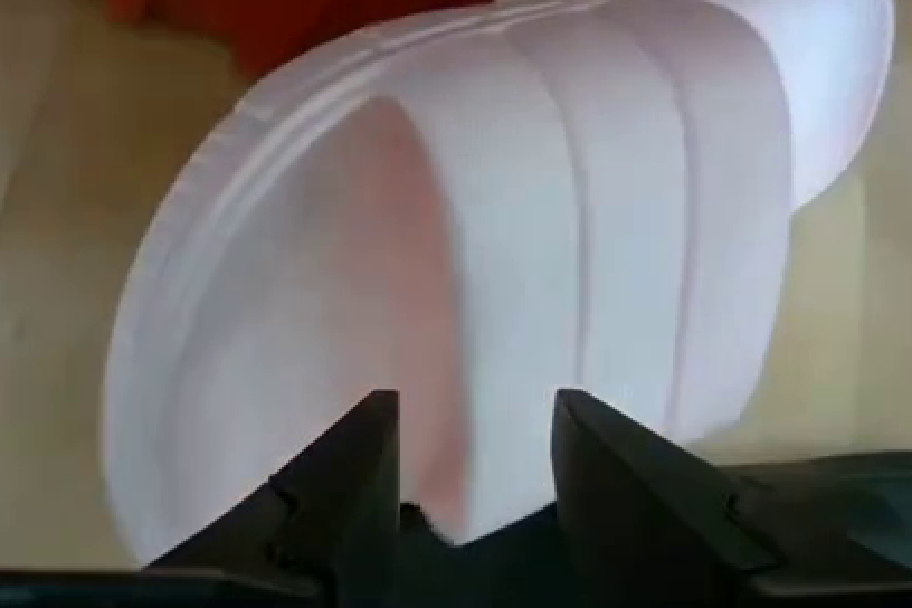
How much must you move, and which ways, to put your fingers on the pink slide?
Along the gripper's own axes, the pink slide is offset from the fingertips by 0.001 m to the right, 0.030 m up and 0.002 m forward.
